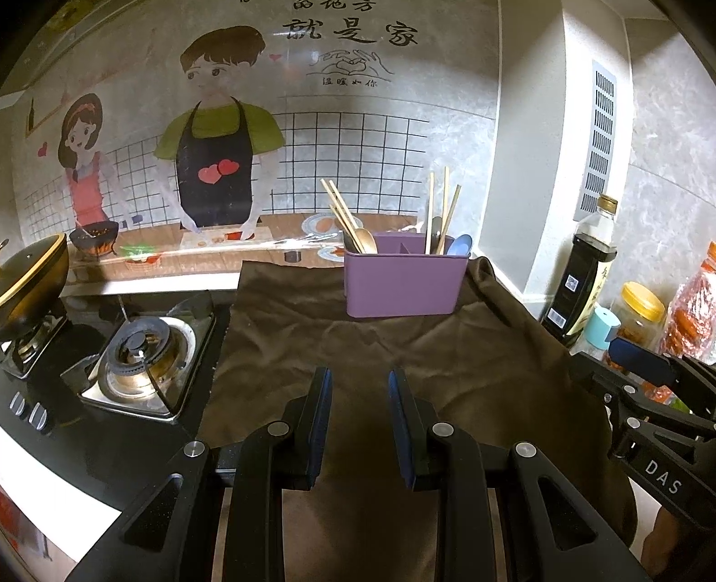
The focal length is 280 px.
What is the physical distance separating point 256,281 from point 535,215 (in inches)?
19.12

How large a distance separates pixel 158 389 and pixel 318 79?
0.514 m

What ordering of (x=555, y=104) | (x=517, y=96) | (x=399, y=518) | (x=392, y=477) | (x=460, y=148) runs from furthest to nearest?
(x=460, y=148) → (x=517, y=96) → (x=555, y=104) → (x=392, y=477) → (x=399, y=518)

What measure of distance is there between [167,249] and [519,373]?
2.279ft

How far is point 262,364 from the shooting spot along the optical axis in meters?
0.328

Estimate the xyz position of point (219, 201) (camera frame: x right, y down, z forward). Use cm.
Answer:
(-26.7, -17.5, 47.3)

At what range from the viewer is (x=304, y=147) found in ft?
1.450

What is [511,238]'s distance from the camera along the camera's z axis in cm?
45.2

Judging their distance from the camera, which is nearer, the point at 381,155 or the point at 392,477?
the point at 392,477

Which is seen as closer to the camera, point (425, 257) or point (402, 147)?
point (425, 257)

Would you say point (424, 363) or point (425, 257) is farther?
point (425, 257)

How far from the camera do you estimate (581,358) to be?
4.56 inches

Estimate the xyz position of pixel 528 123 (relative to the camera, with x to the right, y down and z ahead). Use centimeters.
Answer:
(28.6, -28.6, 34.2)

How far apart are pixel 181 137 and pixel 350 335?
1.570 feet

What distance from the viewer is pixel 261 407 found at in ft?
0.906

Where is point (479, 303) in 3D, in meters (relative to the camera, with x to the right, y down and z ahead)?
(0.212, 0.021, 0.456)

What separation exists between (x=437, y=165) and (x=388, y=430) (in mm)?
458

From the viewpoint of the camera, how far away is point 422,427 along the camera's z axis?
3.08 inches

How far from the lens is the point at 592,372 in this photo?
0.106 meters

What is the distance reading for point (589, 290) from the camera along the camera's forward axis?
30.8cm

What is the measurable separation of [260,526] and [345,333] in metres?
0.349

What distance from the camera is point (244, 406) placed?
0.896 ft

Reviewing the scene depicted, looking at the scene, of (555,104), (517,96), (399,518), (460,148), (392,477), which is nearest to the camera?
(399,518)
